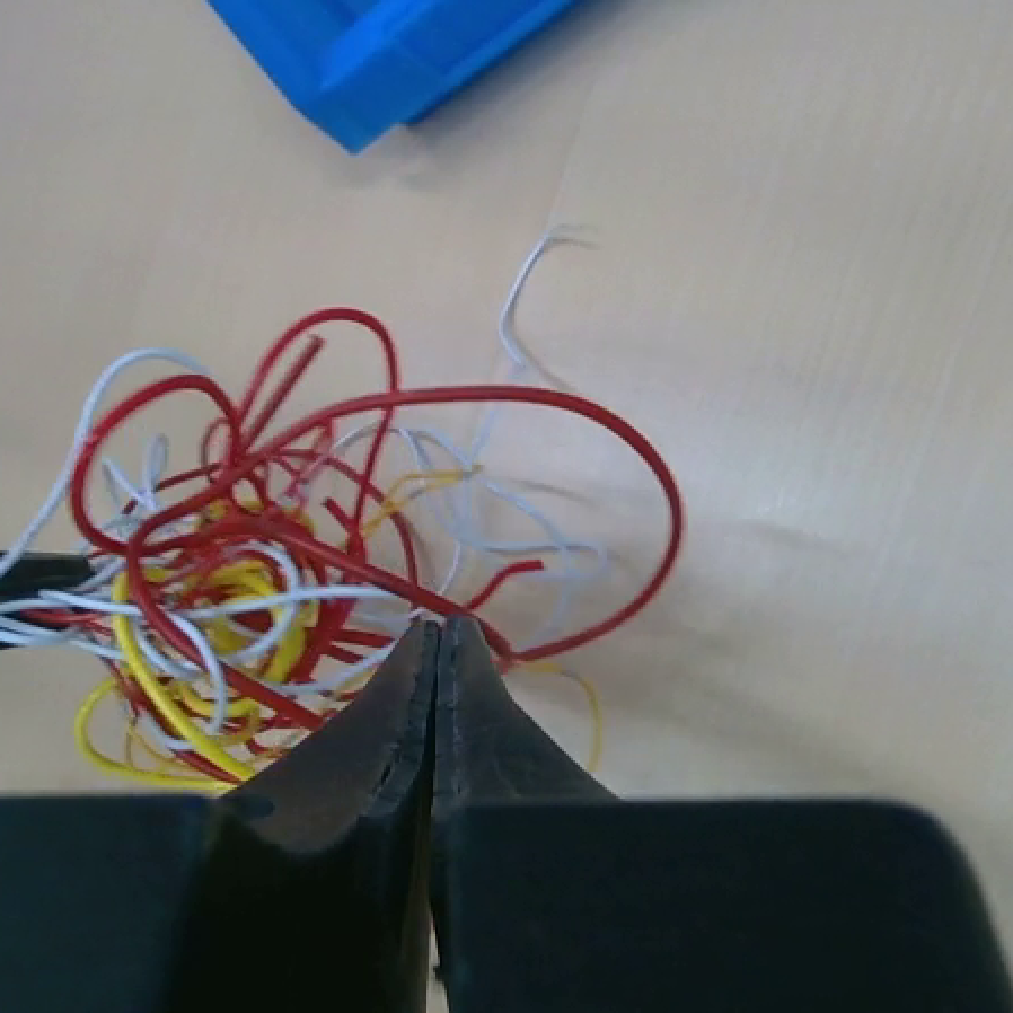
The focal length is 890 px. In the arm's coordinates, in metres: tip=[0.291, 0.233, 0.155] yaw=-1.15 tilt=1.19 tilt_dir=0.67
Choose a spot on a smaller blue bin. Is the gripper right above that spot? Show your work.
Smaller blue bin: at (364, 55)
Going straight down, the gripper lands at: (696, 683)
Error right in the image ≈ -0.069 m
Error up in the image ≈ 0.198 m
Image right, in the arm's axes = (cos(yaw), sin(yaw)) = (cos(-1.15), sin(-1.15)) = (0.408, -0.913)
Image up, in the arm's axes = (-sin(yaw), cos(yaw)) = (0.913, 0.408)
Move = error right · image right + error up · image up = -0.069 · (0.408, -0.913) + 0.198 · (0.913, 0.408) = (0.153, 0.144) m
Goal = tip + move = (0.291, 0.233) + (0.153, 0.144) = (0.444, 0.377) m
Distance to move = √(0.153² + 0.144²) = 0.210 m
Lined up (within 0.02 m)? 0.210 ≥ 0.02, so no
